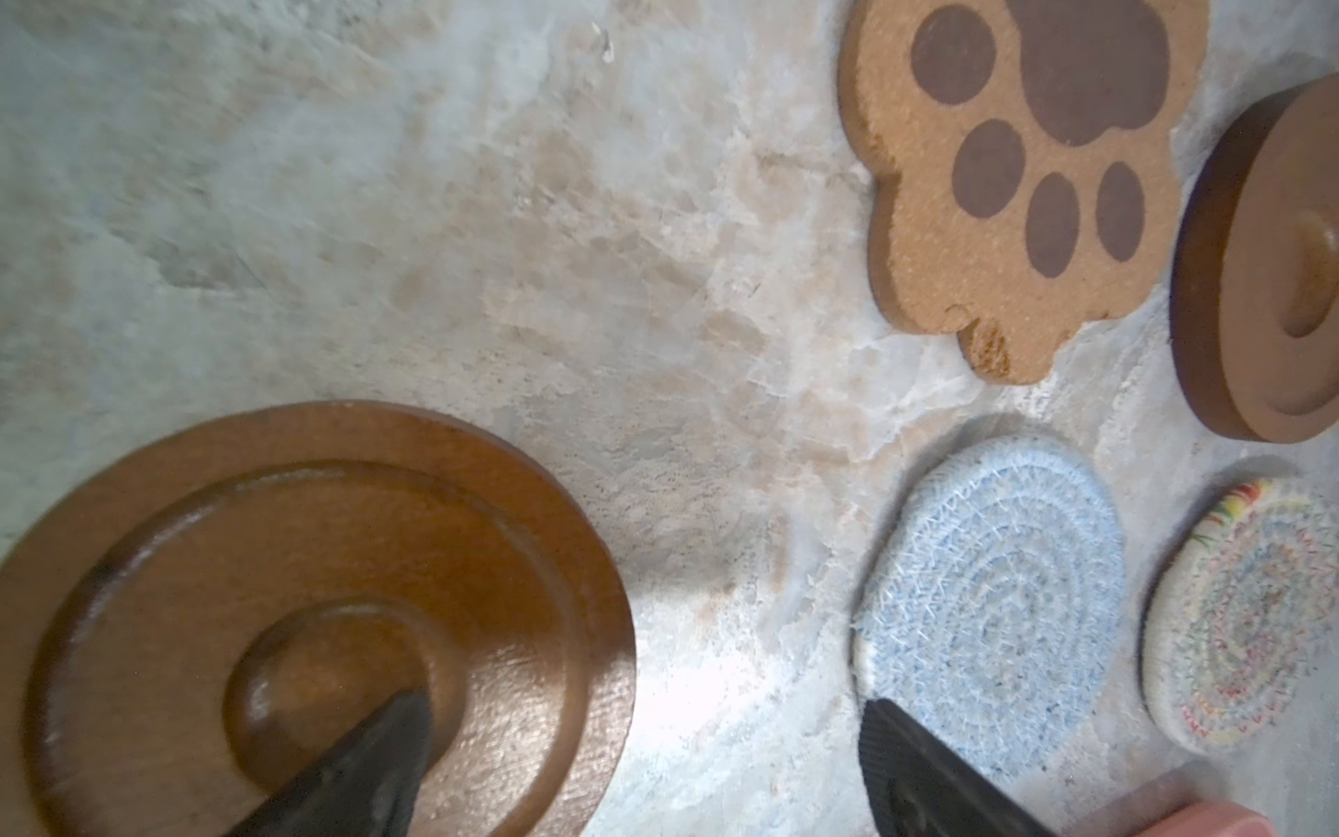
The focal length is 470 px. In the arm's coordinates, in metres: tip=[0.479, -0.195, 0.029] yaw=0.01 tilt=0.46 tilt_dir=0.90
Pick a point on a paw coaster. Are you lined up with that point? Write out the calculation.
Paw coaster: pixel (1011, 106)
Where the gripper would land: (628, 679)
Gap right in the picture ≈ 0.104 m
Gap up in the picture ≈ 0.129 m
Picture right, in the arm's axes = (cos(yaw), sin(yaw)) = (cos(0.01), sin(0.01)) = (1.000, 0.010)
Picture up, in the arm's axes = (-sin(yaw), cos(yaw)) = (-0.010, 1.000)
Move = gap right · picture right + gap up · picture up = 0.104 · (1.000, 0.010) + 0.129 · (-0.010, 1.000) = (0.103, 0.130) m
Target = tip + move = (0.479, -0.195) + (0.103, 0.130) = (0.582, -0.065) m
Length of the move = √(0.103² + 0.130²) = 0.166 m
Lined up (within 0.02 m)? 0.166 ≥ 0.02, so no
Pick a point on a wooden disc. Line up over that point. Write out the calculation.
Wooden disc: pixel (309, 559)
Where the gripper would land: (628, 679)
Gap right in the picture ≈ -0.060 m
Gap up in the picture ≈ 0.033 m
Picture right, in the arm's axes = (cos(yaw), sin(yaw)) = (cos(0.01), sin(0.01)) = (1.000, 0.010)
Picture up, in the arm's axes = (-sin(yaw), cos(yaw)) = (-0.010, 1.000)
Move = gap right · picture right + gap up · picture up = -0.060 · (1.000, 0.010) + 0.033 · (-0.010, 1.000) = (-0.060, 0.032) m
Target = tip + move = (0.479, -0.195) + (-0.060, 0.032) = (0.419, -0.163) m
Length of the move = √((-0.060)² + 0.032²) = 0.068 m
Lined up before the move (within 0.02 m)? 0.068 ≥ 0.02, so no
